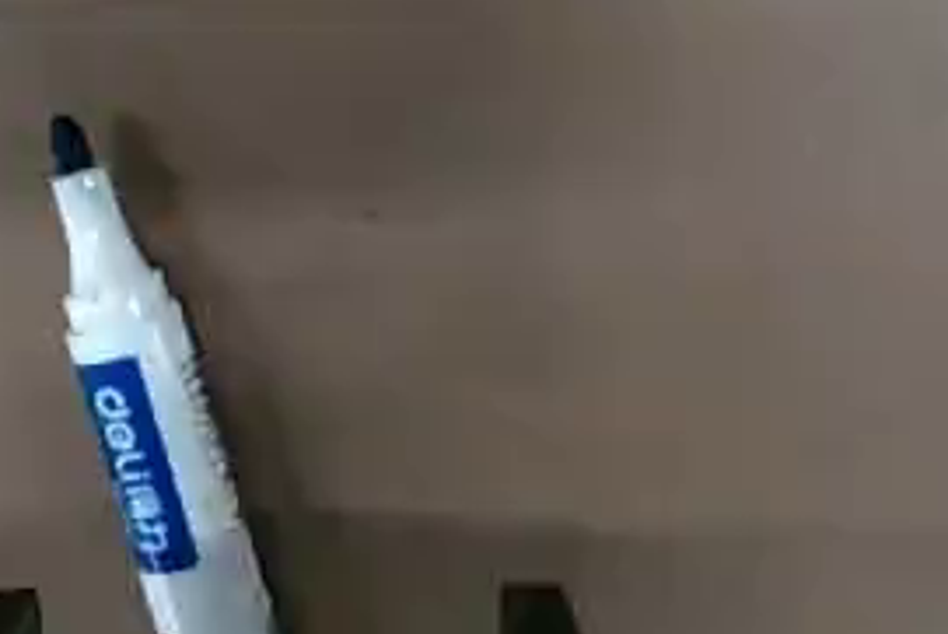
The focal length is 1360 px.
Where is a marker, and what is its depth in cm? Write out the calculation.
Position in the image: (204, 593)
Edge pixels: (142, 579), (249, 546)
Size in the image = sqrt((249 - 142)^2 + (579 - 546)^2) = 112 px
Actual size ≈ 1.4 cm
Distance from the camera = focal length * actual size / size in the image = 1360 * 1.4 / 112 = 17.0 cm
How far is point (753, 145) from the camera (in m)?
0.163
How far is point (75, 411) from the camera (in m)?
0.182
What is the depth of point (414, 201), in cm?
17.1
